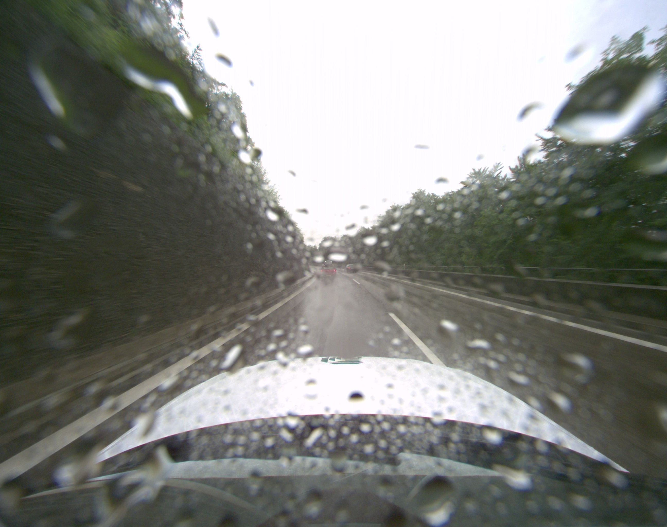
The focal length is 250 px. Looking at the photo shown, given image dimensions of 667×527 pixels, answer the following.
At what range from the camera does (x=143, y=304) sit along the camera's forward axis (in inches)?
203

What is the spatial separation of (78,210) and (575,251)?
692 inches

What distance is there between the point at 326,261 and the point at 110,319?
2108 cm

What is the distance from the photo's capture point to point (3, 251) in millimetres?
3274

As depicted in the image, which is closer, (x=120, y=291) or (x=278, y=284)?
(x=120, y=291)

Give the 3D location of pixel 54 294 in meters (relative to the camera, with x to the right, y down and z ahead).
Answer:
(-4.21, 0.48, 3.71)

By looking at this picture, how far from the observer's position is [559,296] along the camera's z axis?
26.7 ft

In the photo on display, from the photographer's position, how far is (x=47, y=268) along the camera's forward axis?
3.73m

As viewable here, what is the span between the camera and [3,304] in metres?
3.11

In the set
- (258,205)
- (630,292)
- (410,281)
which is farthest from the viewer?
(410,281)

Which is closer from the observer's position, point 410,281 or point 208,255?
point 208,255

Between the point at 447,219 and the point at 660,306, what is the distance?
112 feet

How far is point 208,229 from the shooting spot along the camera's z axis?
8.70 meters

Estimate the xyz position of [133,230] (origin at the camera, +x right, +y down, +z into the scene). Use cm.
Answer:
(-450, -69, 550)

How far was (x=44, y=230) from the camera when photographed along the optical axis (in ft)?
12.6

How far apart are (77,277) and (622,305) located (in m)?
11.7

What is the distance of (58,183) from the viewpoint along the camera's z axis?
4.17m

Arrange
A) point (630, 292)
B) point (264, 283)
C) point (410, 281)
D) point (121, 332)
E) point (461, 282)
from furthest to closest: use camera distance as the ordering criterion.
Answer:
point (410, 281) → point (461, 282) → point (264, 283) → point (630, 292) → point (121, 332)

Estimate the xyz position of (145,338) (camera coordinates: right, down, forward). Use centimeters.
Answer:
(-375, 146, 485)

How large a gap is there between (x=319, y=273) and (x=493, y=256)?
1577 cm

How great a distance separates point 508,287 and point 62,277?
13.5 metres

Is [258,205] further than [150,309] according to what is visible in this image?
Yes

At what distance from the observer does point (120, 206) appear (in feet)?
17.5
